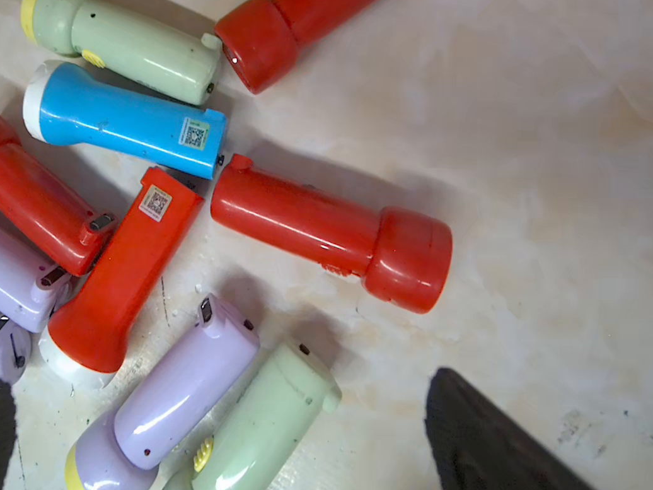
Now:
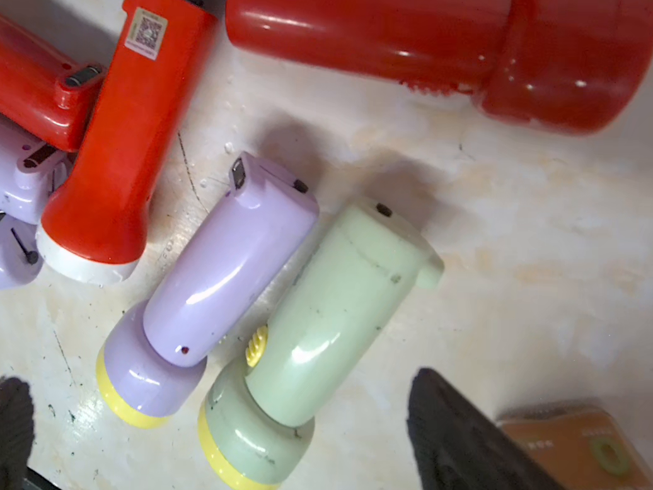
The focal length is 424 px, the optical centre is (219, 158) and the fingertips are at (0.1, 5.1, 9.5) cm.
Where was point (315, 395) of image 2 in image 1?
out of view
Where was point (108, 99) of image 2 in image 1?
[120, 243]
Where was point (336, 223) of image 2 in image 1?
[271, 356]
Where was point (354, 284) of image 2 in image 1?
[281, 403]
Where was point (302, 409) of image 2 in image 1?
out of view
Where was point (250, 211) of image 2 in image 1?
[212, 340]
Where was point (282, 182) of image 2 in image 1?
[236, 320]
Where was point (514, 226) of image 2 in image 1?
[391, 371]
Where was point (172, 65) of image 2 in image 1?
[169, 226]
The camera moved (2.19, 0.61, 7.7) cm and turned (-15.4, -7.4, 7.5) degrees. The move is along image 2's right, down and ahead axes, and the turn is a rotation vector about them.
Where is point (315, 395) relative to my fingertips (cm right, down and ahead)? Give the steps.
Same point in image 1: out of view, so can't triangulate
Estimated depth: about 16.7 cm
Right of the camera: about 3.8 cm
Down from the camera: about 8.7 cm
From the fingertips = (right, down, depth) - fingertips = (3.8, 8.7, 16.7) - (0.1, 5.1, 9.5) = (3.7, 3.6, 7.2) cm
Between the fingers? no
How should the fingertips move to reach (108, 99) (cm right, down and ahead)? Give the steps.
Same point in image 1: (120, 243)
Lens distortion: small
Corrected for the turn = (120, 243) rotated by (15.4, 7.4, -7.5) degrees = (182, 136)
Parallax in x = 182 - 108 = 74 px
Pixels from centre = 182 - 219 = -37 px
Depth = (focal length * move right - pixels from centre * move ahead) / parallax = (424 * 2.19 - (-37) * 7.7) / 74 = (928.56 - (-284.9)) / 74 = 1213.46 / 74 = 16.4 cm
Right of the camera: about -4.3 cm
Down from the camera: about -2.1 cm
From the fingertips = (right, down, depth) - fingertips = (-4.3, -2.1, 16.4) - (0.1, 5.1, 9.5) = (-4.4, -7.2, 6.9) cm
Between the fingers? no
